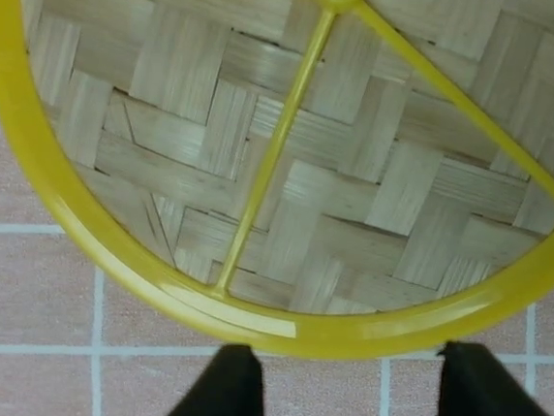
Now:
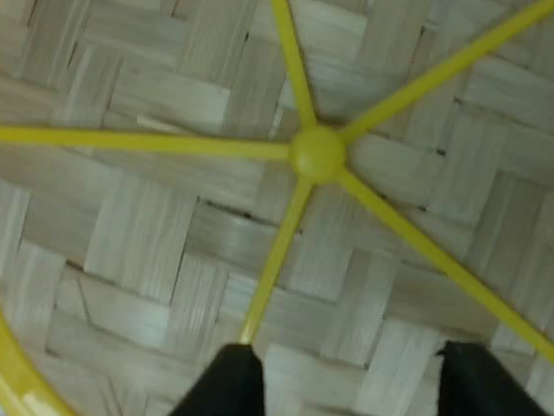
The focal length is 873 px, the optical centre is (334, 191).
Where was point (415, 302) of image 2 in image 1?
[424, 127]
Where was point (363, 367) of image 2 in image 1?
[376, 183]
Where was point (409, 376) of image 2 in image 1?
[416, 194]
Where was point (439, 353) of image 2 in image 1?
[442, 174]
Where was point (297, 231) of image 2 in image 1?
[320, 59]
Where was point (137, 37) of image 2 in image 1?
out of view
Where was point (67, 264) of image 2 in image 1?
[114, 90]
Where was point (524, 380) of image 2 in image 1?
[519, 203]
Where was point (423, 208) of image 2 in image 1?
[433, 42]
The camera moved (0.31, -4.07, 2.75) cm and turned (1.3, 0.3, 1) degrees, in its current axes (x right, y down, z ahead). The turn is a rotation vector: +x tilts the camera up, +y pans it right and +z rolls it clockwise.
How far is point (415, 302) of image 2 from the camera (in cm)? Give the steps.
Match in image 1: (424, 127)
Lens distortion: small
Without the rotation = (424, 127) rotated by (-1.3, -0.3, -1) degrees = (418, 145)
Parallax in y = 145 - 302 = -157 px
Pixels from centre = 145 - 191 = -46 px
Depth = (focal length × move down - pixels from centre × move ahead) / parallax = (873 × (-4.07) - (-46) × 2.75) / (-157) = (-3553.11 - (-126.5)) / (-157) = -3426.61 / (-157) = 21.8 cm
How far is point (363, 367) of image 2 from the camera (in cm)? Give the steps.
Match in image 1: (376, 183)
Lens distortion: small
Without the rotation = (376, 183) rotated by (-1.3, -0.3, -1) degrees = (371, 202)
Parallax in y = 202 - 367 = -165 px
Pixels from centre = 202 - 191 = 11 px
Depth = (focal length × move down - pixels from centre × move ahead) / parallax = (873 × (-4.07) - 11 × 2.75) / (-165) = (-3553.11 - 30.25) / (-165) = -3583.36 / (-165) = 21.7 cm
